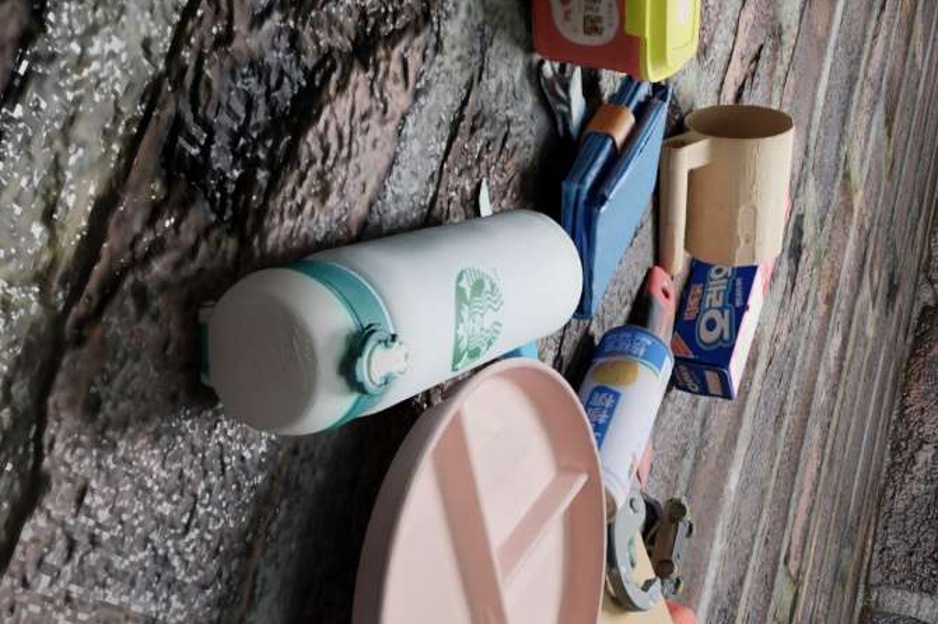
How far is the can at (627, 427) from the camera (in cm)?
82.2
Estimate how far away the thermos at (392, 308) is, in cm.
53.6
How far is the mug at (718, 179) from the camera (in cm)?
97.9
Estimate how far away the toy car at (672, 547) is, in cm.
105.8
